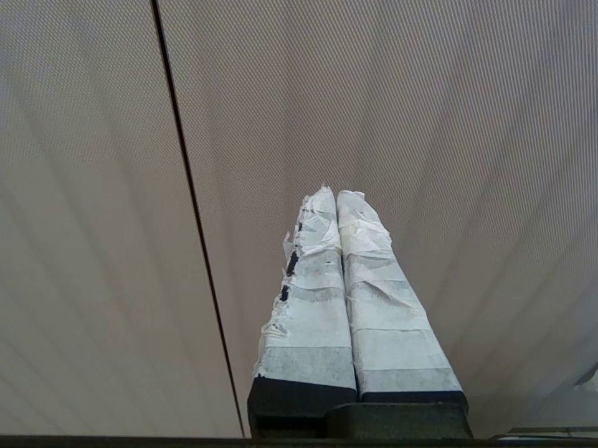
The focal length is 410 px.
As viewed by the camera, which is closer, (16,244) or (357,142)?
(357,142)

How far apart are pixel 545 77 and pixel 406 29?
0.290 feet

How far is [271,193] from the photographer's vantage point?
0.281 meters

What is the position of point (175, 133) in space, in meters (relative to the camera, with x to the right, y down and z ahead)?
(-0.074, -0.055, 0.245)

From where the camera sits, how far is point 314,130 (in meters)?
0.247

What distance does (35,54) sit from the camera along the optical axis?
21.0cm

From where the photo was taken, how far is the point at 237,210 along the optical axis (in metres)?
0.291

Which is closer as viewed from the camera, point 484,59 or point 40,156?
point 484,59

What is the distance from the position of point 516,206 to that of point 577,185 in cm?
4.1

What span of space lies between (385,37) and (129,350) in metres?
0.395

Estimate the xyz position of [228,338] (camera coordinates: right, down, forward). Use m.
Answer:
(-0.073, 0.119, 0.421)

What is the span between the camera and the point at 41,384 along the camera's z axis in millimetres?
494

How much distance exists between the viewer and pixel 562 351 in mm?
458

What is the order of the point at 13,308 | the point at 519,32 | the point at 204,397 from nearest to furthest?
1. the point at 519,32
2. the point at 13,308
3. the point at 204,397

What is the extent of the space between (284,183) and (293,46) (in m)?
0.092

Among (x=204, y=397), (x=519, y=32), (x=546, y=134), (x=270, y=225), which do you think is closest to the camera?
(x=519, y=32)

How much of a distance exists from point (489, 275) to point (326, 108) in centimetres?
22.2

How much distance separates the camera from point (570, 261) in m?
0.342

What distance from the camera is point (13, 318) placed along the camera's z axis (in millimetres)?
383

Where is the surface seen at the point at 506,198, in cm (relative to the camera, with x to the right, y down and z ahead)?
(14.9, -1.8, 29.0)

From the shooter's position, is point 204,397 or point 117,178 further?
point 204,397

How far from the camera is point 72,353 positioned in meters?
0.436

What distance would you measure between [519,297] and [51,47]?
0.407 meters
